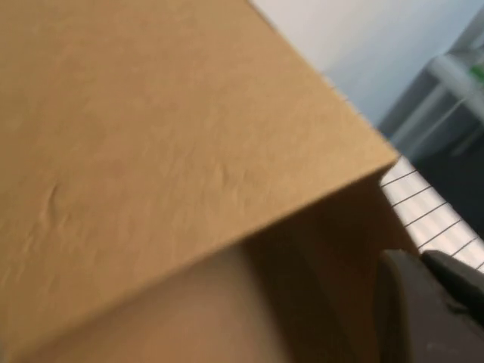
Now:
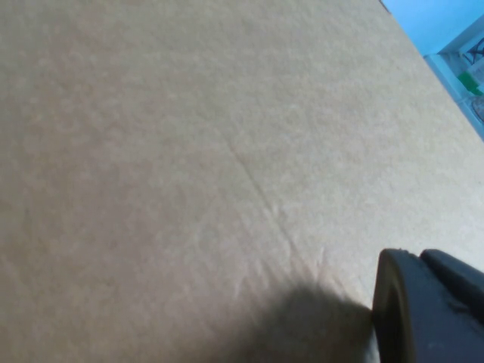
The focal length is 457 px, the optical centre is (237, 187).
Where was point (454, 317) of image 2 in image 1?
on the gripper
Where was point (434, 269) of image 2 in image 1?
on the gripper
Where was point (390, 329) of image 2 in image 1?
on the gripper
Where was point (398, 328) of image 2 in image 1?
on the gripper
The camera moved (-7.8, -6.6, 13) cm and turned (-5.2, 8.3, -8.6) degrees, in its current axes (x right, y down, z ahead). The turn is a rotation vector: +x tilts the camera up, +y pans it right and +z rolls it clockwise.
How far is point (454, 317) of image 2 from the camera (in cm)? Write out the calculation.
In image 1: it moves with the camera, so can't triangulate
Depth by eye ≈ 8.4 cm
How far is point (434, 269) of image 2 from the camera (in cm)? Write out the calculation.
In image 1: it moves with the camera, so can't triangulate
Depth by eye ≈ 10.3 cm
